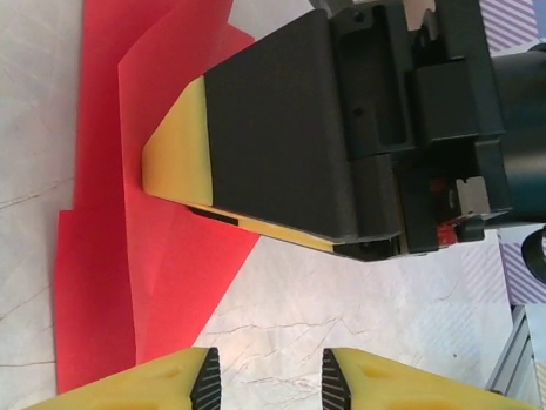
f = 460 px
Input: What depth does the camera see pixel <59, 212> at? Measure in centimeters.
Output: Roughly 15 centimeters from the viewpoint.
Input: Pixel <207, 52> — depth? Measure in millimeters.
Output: Pixel <207, 52> sits about 187 millimeters away.
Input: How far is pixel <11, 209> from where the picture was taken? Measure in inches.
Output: 5 inches.
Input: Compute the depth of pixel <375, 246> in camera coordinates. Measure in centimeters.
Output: 13 centimeters, roughly.
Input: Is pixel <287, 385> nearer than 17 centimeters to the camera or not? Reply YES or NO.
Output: NO
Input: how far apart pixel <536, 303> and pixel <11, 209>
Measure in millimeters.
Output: 665 millimeters or so.
